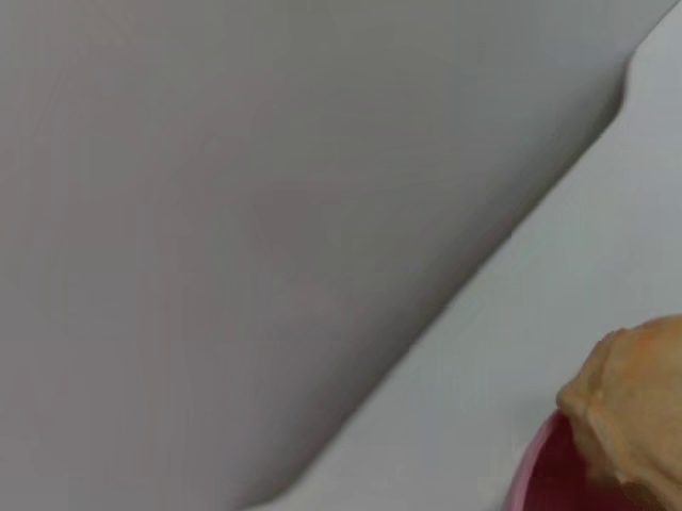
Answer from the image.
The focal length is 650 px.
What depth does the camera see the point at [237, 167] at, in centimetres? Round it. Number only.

29

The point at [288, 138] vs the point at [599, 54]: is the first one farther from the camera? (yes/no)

No.

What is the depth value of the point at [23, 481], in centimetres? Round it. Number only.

30

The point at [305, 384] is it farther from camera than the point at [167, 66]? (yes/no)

Yes.

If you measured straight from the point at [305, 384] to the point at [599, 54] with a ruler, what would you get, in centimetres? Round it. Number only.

28

